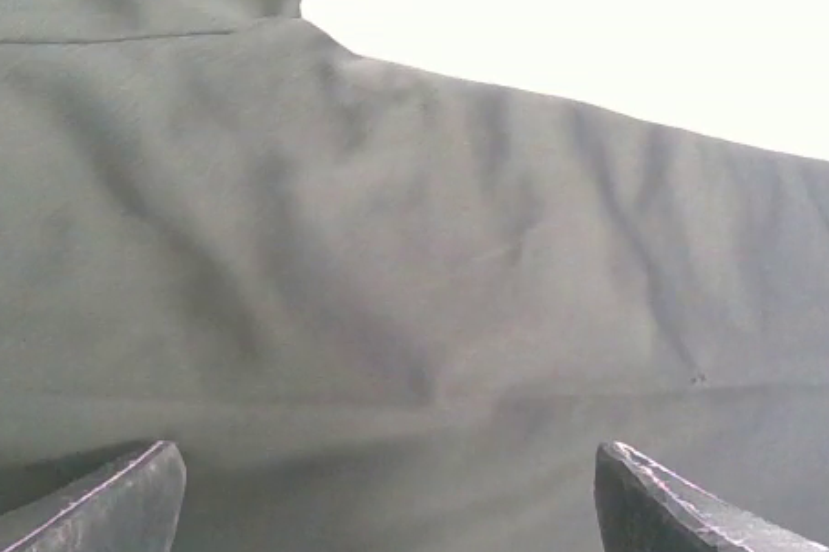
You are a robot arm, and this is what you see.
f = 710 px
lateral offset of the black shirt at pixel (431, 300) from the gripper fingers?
right 11 mm

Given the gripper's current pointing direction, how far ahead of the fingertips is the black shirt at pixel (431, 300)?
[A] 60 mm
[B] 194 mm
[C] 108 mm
[A]

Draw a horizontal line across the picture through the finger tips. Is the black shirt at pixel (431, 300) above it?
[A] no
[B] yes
[B]

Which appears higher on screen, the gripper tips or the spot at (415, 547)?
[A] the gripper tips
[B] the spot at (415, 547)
[A]

